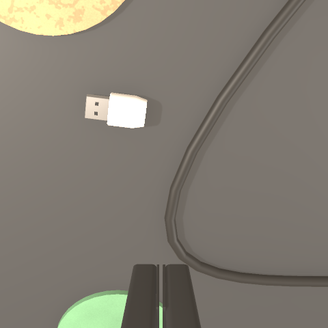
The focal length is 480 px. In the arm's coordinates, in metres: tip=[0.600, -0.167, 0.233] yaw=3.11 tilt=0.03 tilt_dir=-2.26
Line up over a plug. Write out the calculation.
Plug: at (117, 109)
Spot straight below the gripper: (155, 112)
Gap right in the picture ≈ -0.020 m
Gap up in the picture ≈ 0.005 m
Picture right, in the arm's axes = (cos(yaw), sin(yaw)) = (cos(3.11), sin(3.11)) = (-1.000, 0.032)
Picture up, in the arm's axes = (-sin(yaw), cos(yaw)) = (-0.032, -1.000)
Move = gap right * picture right + gap up * picture up = -0.020 * (-1.000, 0.032) + 0.005 * (-0.032, -1.000) = (0.020, -0.006) m
New position = tip + move = (0.600, -0.167) + (0.020, -0.006) = (0.620, -0.173) m
Distance to move = sqrt(0.020^2 + (-0.006)^2) = 0.021 m
Lined up before the move (within 0.02 m)? 0.021 >= 0.02, so no
